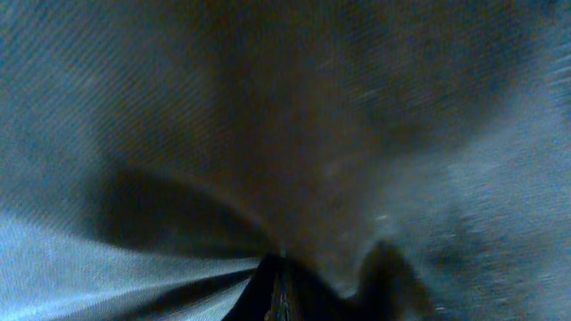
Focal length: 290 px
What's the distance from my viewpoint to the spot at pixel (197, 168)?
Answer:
approximately 8.1 cm
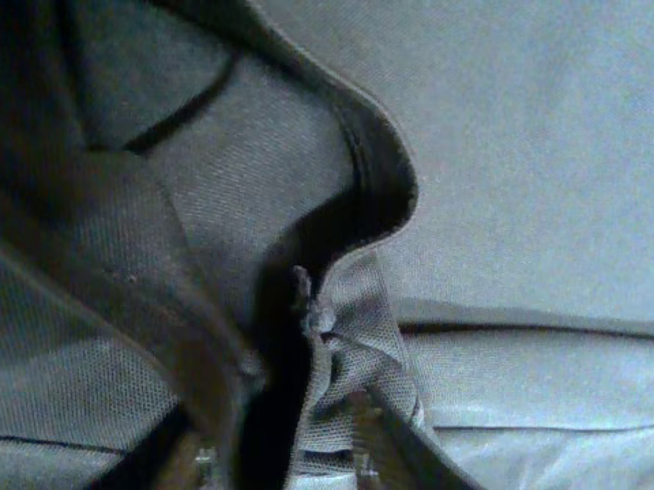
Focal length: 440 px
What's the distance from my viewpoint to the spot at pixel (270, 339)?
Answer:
approximately 13.0 cm
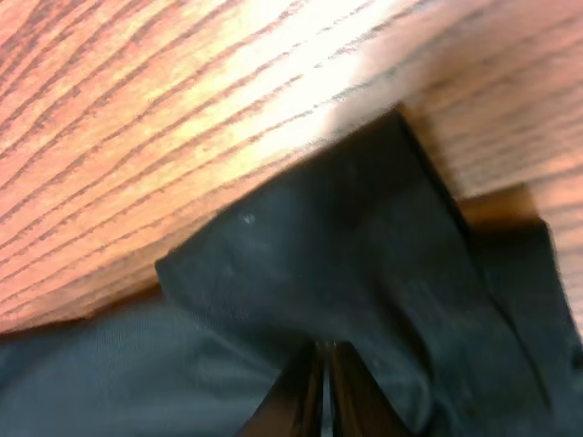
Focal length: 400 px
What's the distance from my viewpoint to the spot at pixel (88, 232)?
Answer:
approximately 17.9 cm
